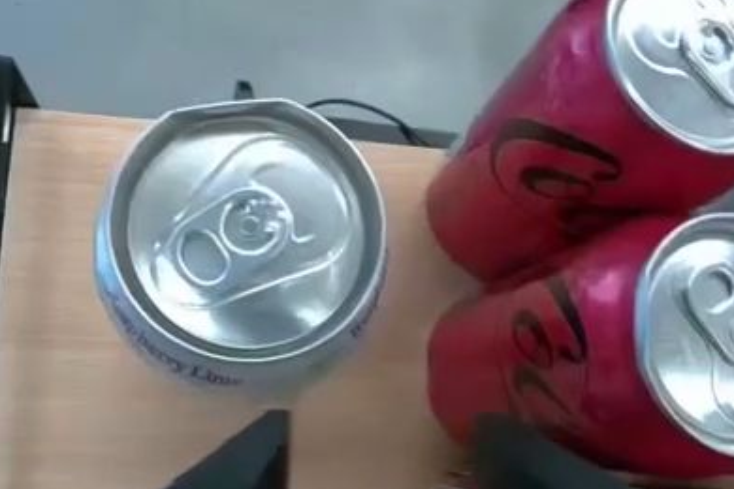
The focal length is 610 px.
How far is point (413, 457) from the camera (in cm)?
24.2
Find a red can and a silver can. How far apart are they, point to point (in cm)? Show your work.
Red can: pixel (659, 350), depth ≈ 12.8 cm
Silver can: pixel (241, 219), depth ≈ 13.0 cm
Gap across the image ≈ 9.3 cm
Depth gap = 13.0 − 12.8 = 0.2 cm
Straight-line distance = √(gap across the image² + depth gap²) = √(9.3² + 0.2²) = 9.3 cm
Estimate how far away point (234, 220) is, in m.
0.130
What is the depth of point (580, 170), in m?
0.155
